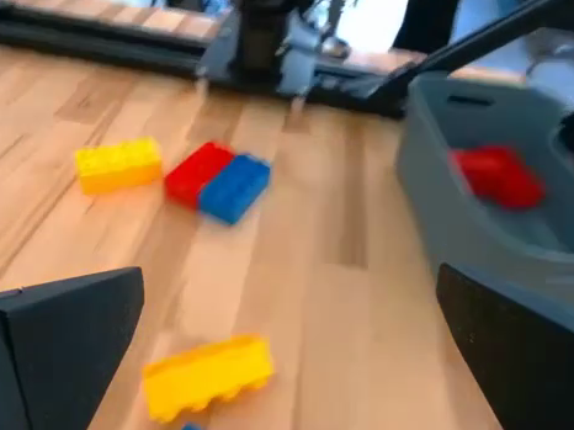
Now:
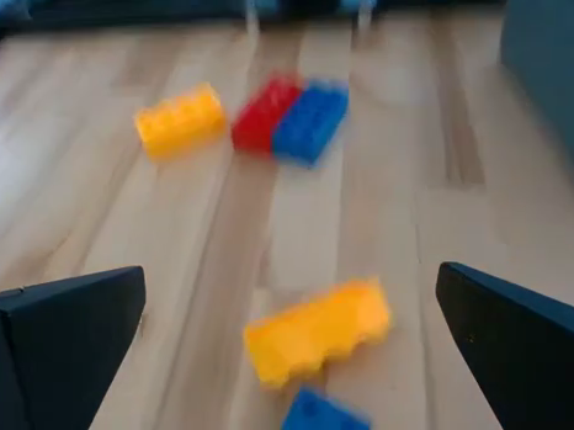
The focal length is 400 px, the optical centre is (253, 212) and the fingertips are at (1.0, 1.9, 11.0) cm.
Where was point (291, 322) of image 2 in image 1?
[187, 365]
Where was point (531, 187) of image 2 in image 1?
[400, 276]
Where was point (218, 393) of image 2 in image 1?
[109, 423]
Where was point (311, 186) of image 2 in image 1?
[226, 245]
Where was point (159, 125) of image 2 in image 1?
[98, 164]
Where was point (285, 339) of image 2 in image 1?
[179, 379]
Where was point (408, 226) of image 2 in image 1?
[300, 293]
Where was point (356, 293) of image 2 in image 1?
[247, 346]
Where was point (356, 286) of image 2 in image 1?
[249, 340]
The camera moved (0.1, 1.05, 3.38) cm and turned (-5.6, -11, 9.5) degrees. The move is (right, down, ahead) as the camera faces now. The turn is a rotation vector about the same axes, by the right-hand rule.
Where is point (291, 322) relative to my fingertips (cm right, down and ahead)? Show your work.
Match in image 1: (187, 365)
Lens distortion: small
With the camera's turn undone = (187, 365) rotated by (5.6, 11, -9.5) degrees = (287, 323)
Disparity in x = 287 - 291 = -4 px, too small to triangulate
Depth ≈ 18.3 cm
Right of the camera = (x - centre x) * depth / focal length = (291 - 253) * 18.3 / 400 = 1.7 cm
Down from the camera = (y - centre y) * depth / focal length = (322 - 212) * 18.3 / 400 = 5.0 cm
From the fingertips = (right, down, depth) - fingertips = (1.7, 5.0, 18.3) - (1.0, 1.9, 11.0) = (0.7, 3.1, 7.3) cm
Between the fingers? no
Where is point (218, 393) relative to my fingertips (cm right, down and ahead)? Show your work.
Match in image 1: (109, 423)
Lens distortion: small, but the point shifts too little to triangulate reliably
Depth ≈ 19.0 cm
Right of the camera = (x - centre x) * depth / focal length = (218 - 253) * 19.0 / 400 = -1.7 cm
Down from the camera = (y - centre y) * depth / focal length = (393 - 212) * 19.0 / 400 = 8.6 cm
From the fingertips = (right, down, depth) - fingertips = (-1.7, 8.6, 19.0) - (1.0, 1.9, 11.0) = (-2.7, 6.7, 8.0) cm
Between the fingers? no
